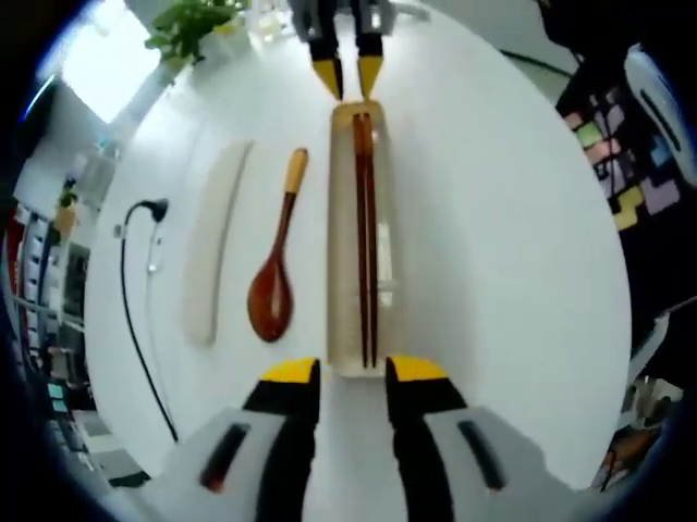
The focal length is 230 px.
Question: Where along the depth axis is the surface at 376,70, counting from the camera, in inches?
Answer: The surface at 376,70 sits about 5.5 in away.

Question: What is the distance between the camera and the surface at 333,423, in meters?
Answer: About 0.140 m from the camera.

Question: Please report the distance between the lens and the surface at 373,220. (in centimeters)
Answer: It's roughly 17.5 cm from the lens.

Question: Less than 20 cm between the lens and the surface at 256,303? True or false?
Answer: true

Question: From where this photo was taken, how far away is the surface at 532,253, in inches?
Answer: About 5.7 in from the camera.

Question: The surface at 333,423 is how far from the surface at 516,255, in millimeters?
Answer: About 194 mm.

